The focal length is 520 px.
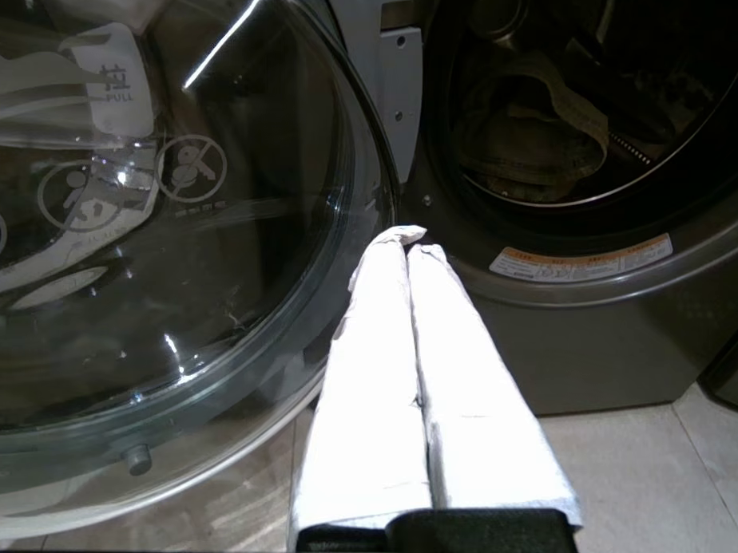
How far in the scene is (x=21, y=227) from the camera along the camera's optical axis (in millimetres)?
565

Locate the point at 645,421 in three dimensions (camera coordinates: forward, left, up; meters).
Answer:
(0.924, -0.480, -0.253)

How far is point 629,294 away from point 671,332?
139 millimetres

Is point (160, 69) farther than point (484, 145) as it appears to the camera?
No

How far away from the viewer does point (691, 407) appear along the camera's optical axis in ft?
3.120

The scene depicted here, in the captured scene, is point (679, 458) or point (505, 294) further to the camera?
point (679, 458)

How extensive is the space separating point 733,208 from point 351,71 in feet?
1.747

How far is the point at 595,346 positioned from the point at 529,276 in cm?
18.2

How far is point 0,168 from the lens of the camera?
1.707ft

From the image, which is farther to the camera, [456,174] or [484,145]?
[484,145]

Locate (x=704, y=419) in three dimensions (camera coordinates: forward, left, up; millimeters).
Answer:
(935, -589, -252)

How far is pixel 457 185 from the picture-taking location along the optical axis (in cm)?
60.2

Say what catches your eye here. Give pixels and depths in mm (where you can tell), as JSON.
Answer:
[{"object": "open glass door", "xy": [85, 230]}, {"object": "floor", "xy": [637, 470], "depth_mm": 853}]

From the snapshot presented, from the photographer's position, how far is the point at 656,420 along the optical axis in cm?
92.5

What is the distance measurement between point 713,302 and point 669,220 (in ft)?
0.541

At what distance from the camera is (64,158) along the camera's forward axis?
1.703 ft

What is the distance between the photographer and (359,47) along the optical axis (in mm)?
392

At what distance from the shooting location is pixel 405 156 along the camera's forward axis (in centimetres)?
48.5
